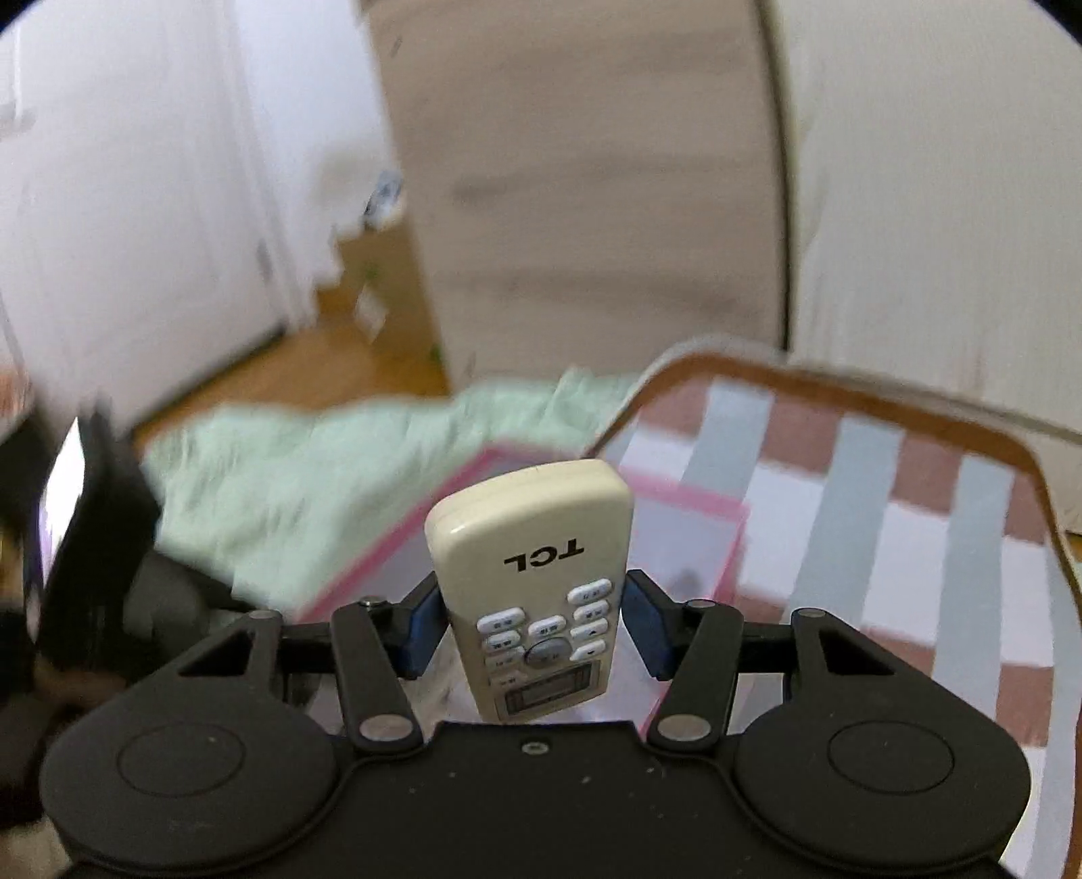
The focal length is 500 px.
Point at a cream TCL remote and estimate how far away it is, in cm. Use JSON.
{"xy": [533, 541], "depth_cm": 10.8}
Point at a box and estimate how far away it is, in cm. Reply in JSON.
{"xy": [683, 504], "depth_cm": 31.1}
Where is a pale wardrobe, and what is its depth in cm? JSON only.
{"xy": [575, 170], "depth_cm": 42.4}
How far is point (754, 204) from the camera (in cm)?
35.7
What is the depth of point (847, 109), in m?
0.245
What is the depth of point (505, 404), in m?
0.617
